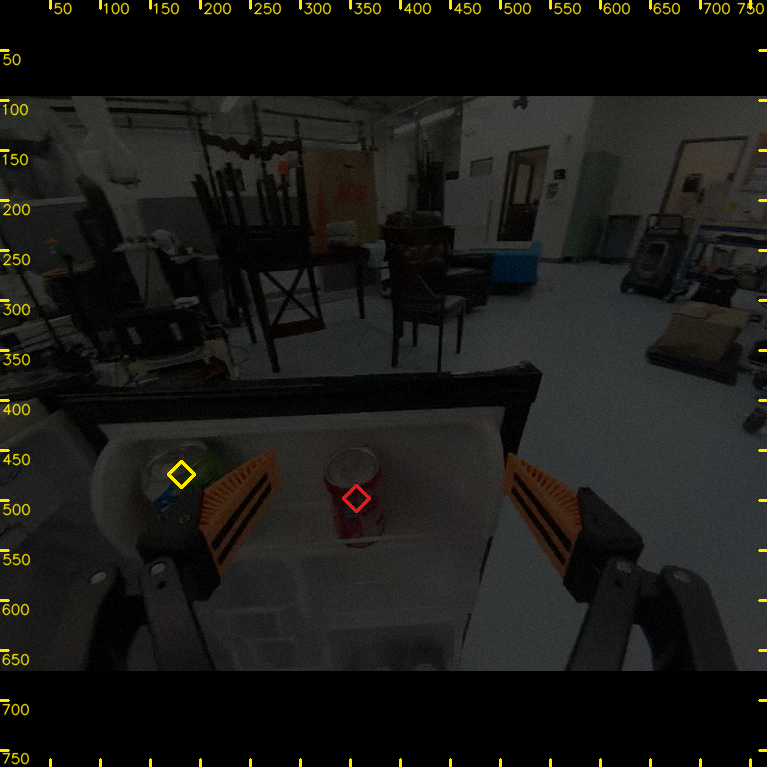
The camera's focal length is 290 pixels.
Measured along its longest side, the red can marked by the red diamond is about 3.6 inches.
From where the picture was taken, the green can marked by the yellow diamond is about 9.9 inches away.
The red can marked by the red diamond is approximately 2.0 inches in width.
